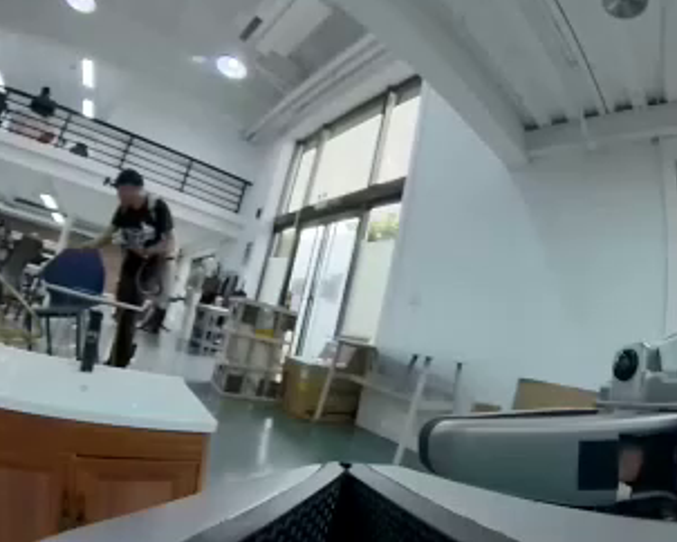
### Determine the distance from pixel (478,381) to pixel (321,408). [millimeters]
1258

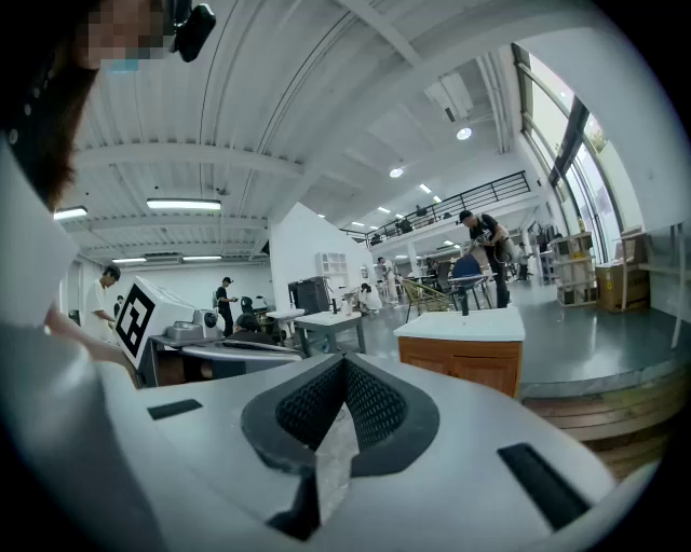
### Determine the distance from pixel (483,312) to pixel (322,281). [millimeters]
2753

